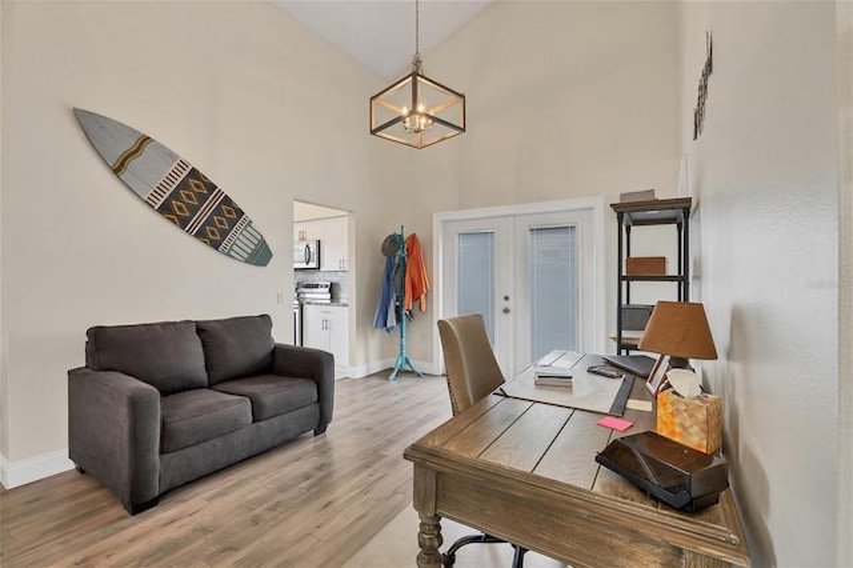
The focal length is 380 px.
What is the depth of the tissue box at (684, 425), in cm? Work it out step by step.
Edge pixels: (655, 420), (722, 420)
True size ~ 16.8 cm
Apparent size = 722 - 655 = 67 px
Depth = focal length * true size / apparent size = 380 * 16.8 / 67 = 95.3 cm
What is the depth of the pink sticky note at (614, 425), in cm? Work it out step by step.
Edge pixels: (599, 418), (630, 428)
True size ~ 9.7 cm
Apparent size = sqrt((630 - 599)**2 + (428 - 418)**2) = 33 px
Depth = focal length * true size / apparent size = 380 * 9.7 / 33 = 111.7 cm
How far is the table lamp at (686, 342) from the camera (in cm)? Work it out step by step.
Edge pixels: (656, 302), (656, 394)
True size ~ 25.7 cm
Apparent size = 394 - 302 = 92 px
Depth = focal length * true size / apparent size = 380 * 25.7 / 92 = 106.2 cm
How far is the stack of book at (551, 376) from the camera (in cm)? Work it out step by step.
Edge pixels: (534, 375), (572, 379)
True size ~ 16.2 cm
Apparent size = sqrt((572 - 534)**2 + (379 - 375)**2) = 38 px
Depth = focal length * true size / apparent size = 380 * 16.2 / 38 = 162.0 cm
